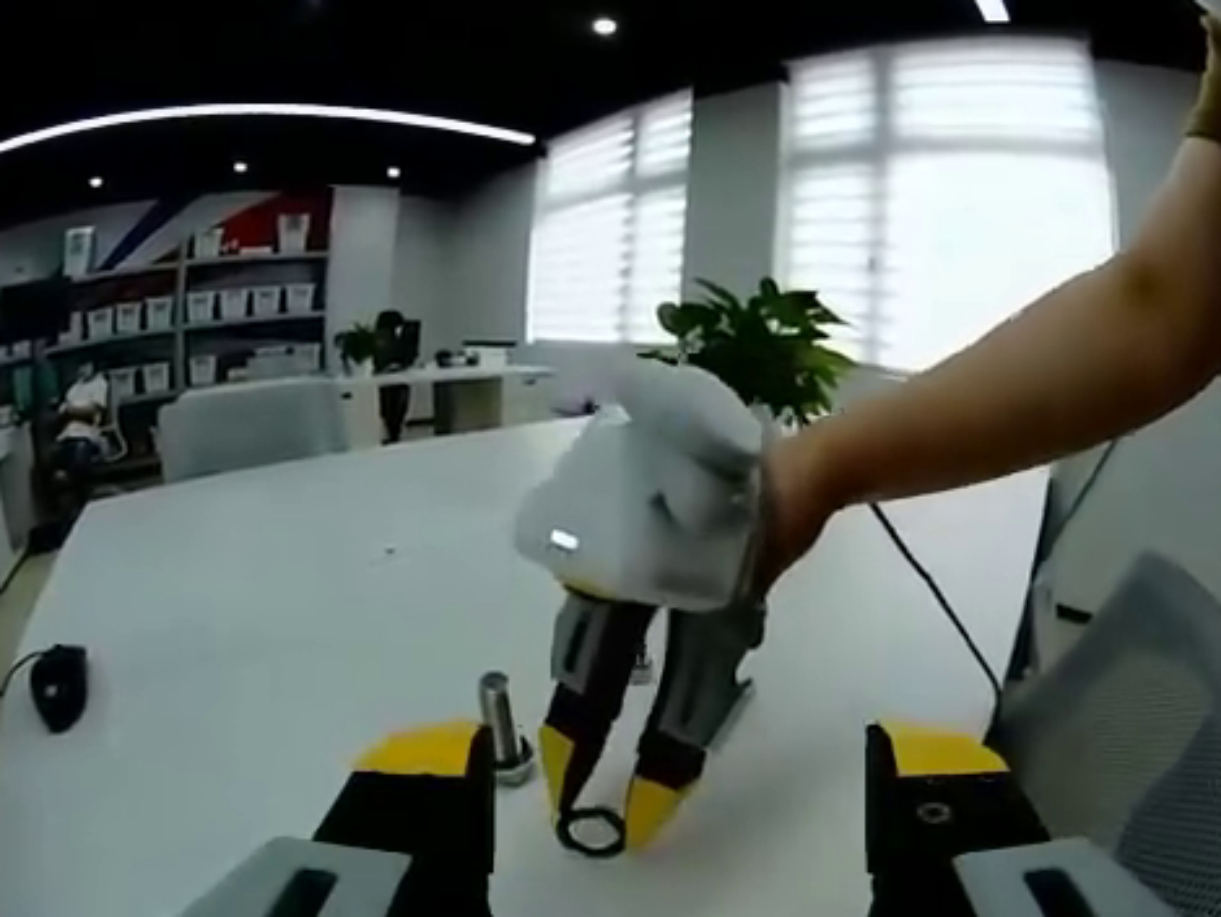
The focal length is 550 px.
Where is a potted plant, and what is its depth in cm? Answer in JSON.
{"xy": [759, 341], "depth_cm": 98.3}
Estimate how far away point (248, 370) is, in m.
3.37
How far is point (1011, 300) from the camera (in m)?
1.90
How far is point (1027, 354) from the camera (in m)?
0.20
